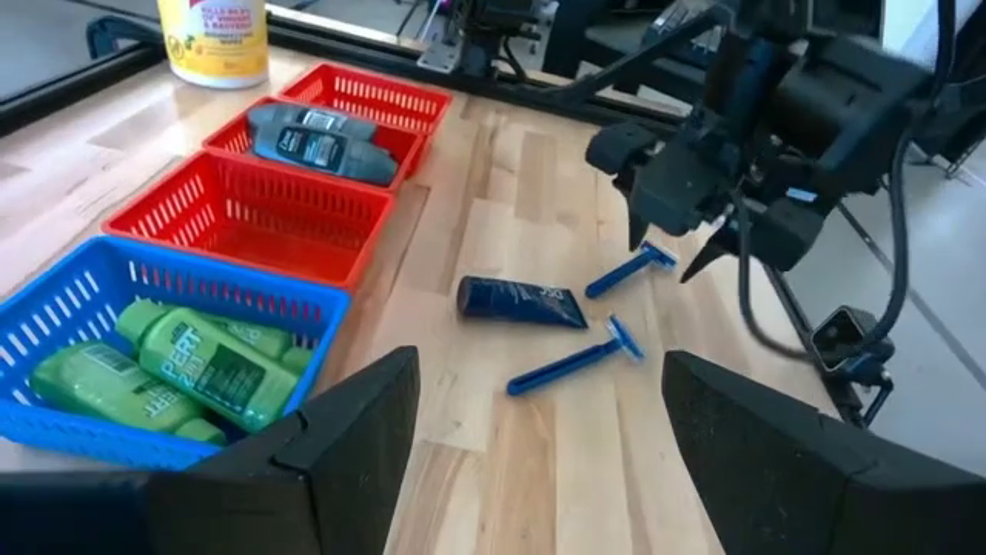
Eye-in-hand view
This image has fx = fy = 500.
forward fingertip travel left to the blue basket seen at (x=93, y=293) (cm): 17
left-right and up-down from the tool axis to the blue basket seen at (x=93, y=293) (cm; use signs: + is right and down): (-25, 5)
